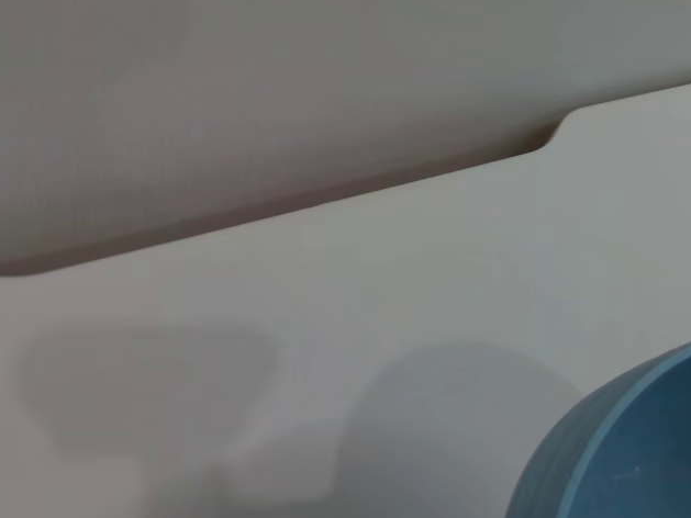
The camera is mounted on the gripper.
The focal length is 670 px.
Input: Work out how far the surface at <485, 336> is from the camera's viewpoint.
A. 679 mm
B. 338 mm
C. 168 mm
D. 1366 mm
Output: B.
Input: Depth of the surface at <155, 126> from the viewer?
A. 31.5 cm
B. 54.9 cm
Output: A.
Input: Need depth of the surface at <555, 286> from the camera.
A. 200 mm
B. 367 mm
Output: B.
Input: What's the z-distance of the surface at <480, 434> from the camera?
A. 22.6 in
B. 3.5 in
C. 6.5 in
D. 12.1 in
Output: D.
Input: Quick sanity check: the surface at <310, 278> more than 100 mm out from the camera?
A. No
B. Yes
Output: B.
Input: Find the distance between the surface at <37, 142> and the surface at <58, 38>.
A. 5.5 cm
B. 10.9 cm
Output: A.
